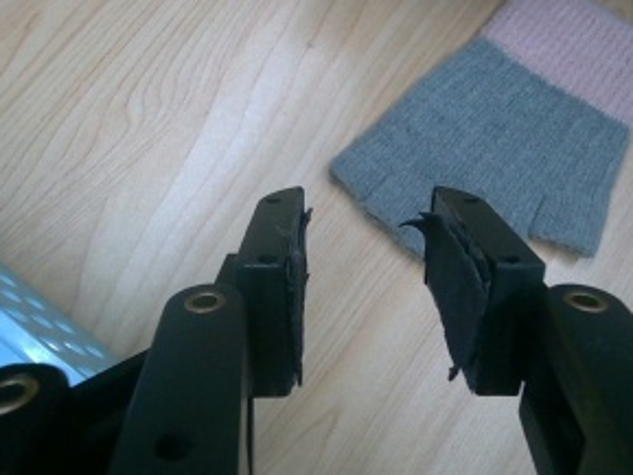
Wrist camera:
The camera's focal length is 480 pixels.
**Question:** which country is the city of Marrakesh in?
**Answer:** Morocco

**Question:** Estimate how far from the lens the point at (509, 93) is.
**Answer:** ~229 mm

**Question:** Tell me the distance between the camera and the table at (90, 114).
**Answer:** ~224 mm

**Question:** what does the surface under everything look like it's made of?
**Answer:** Light wood or wood-effect laminate

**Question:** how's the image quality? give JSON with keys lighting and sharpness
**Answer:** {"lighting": "soft, slightly dim, with some glare", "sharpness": "slightly soft"}

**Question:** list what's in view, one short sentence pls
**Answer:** A black two-jaw gripper, a grey and pink knitted item, and part of a light blue perforated plastic item on a wood-grain surface.

